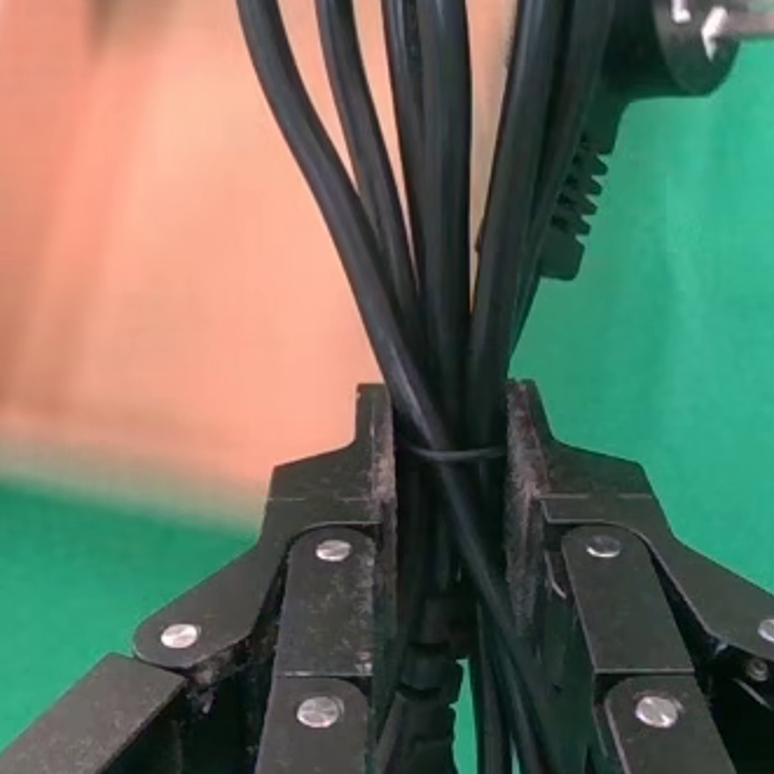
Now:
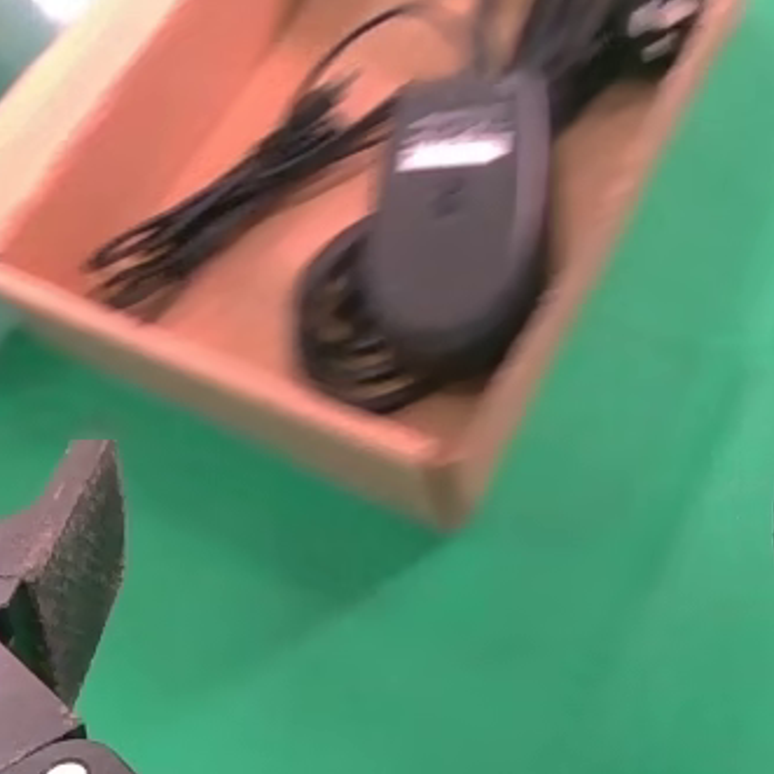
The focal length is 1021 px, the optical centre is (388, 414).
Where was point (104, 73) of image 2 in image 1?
out of view
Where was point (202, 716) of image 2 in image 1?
out of view
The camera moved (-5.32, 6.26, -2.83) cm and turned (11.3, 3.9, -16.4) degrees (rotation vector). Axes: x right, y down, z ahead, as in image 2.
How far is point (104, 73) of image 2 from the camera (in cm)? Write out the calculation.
Match in image 1: out of view, so can't triangulate
Depth by eye ≈ 39.0 cm
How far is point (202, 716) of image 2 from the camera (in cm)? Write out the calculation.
Match in image 1: out of view, so can't triangulate
Depth by eye ≈ 31.5 cm
